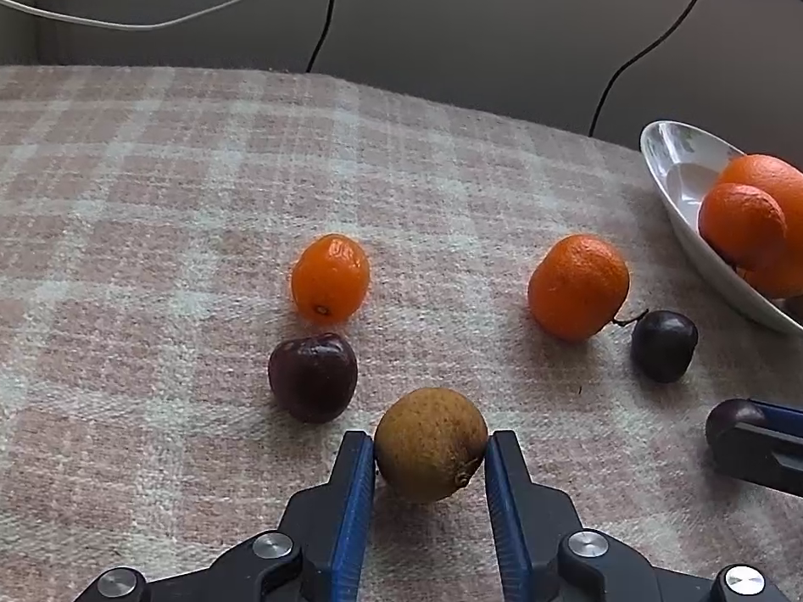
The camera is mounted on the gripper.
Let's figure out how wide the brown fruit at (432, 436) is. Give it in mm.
The brown fruit at (432, 436): about 28 millimeters.
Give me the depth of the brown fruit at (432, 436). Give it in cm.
The depth is 12 centimeters.
